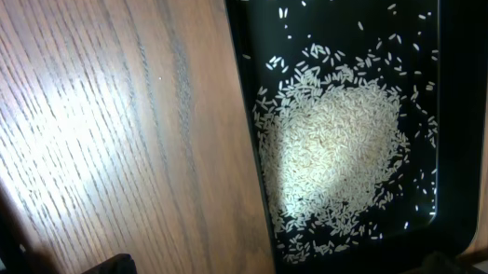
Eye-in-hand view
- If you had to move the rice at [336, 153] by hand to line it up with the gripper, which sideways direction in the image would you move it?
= left
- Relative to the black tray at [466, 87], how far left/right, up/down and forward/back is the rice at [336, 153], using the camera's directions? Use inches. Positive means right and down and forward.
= -4.1, 2.1, 0.5
